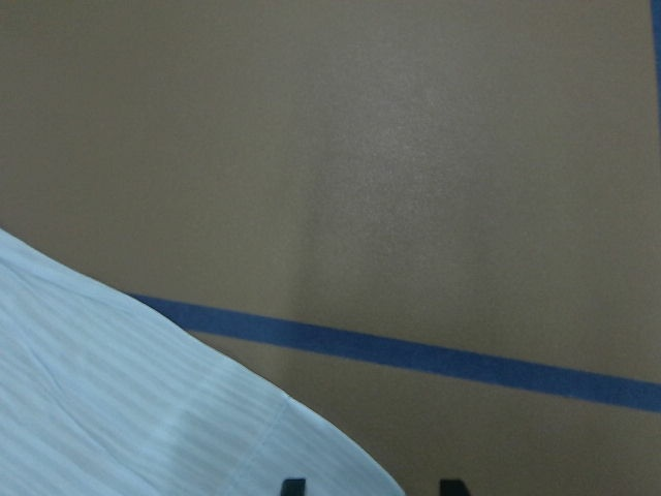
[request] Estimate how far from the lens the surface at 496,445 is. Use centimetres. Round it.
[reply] The depth is 16 centimetres.
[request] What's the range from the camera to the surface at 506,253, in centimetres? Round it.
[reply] I'd say 19 centimetres.
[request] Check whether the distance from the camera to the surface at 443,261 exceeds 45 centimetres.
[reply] no
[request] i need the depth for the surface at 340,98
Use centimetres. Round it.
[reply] 21 centimetres or so.
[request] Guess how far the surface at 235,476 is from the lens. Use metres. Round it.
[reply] Estimated at 0.16 metres.
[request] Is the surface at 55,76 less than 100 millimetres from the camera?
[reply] no
